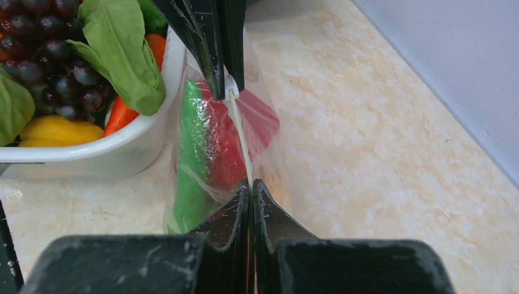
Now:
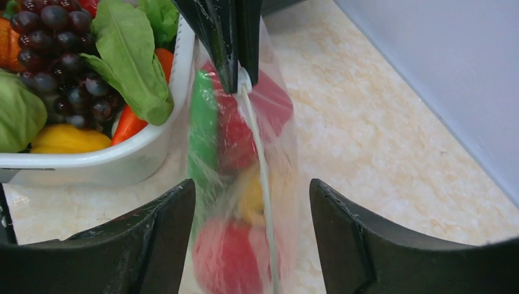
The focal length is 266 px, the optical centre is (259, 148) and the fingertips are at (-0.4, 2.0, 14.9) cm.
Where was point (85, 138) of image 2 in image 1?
[76, 130]
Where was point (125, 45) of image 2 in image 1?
[112, 29]
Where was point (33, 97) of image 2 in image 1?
[18, 87]
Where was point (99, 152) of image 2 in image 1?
[91, 144]
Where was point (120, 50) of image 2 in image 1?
[108, 35]
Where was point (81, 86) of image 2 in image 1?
[69, 75]
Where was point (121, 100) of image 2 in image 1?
[112, 89]
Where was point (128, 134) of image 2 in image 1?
[121, 125]
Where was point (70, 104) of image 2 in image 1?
[58, 94]
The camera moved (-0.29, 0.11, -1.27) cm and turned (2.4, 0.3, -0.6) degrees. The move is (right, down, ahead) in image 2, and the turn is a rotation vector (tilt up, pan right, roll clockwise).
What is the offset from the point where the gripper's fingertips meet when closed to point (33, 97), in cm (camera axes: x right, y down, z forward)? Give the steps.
In image 1: (18, 87)
Lens distortion: small
Without the rotation = (18, 87) rotated by (-2.4, -0.3, 0.6) degrees = (18, 96)
Disparity in x = 18 - 33 = -15 px
Pixels from centre = 18 - 259 = -241 px
Depth = (focal length · move right - pixels from centre · move ahead) / disparity = (266 · (-0.29) - (-241) · (-1.27)) / (-15) = (-77.14 - 306.07) / (-15) = -383.21 / (-15) = 25.5 cm
Right of the camera ≈ -22.1 cm
Down from the camera ≈ -5.0 cm
From the fingertips = (right, down, depth) - fingertips = (-22.1, -5.0, 25.5) - (-0.4, 2.0, 14.9) = (-21.7, -7.0, 10.6) cm
If I closed now, would that point be between the fingertips? no
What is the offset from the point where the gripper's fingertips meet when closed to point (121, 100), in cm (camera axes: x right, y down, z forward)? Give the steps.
In image 1: (112, 89)
Lens distortion: small
Without the rotation = (112, 89) rotated by (-2.4, -0.3, 0.6) degrees = (112, 99)
Disparity in x = 112 - 121 = -9 px, too small to triangulate
Estimated depth ≈ 31.5 cm
Right of the camera ≈ -16.5 cm
Down from the camera ≈ -5.8 cm
From the fingertips = (right, down, depth) - fingertips = (-16.5, -5.8, 31.5) - (-0.4, 2.0, 14.9) = (-16.1, -7.8, 16.6) cm
If I closed now, would that point be between the fingertips? no
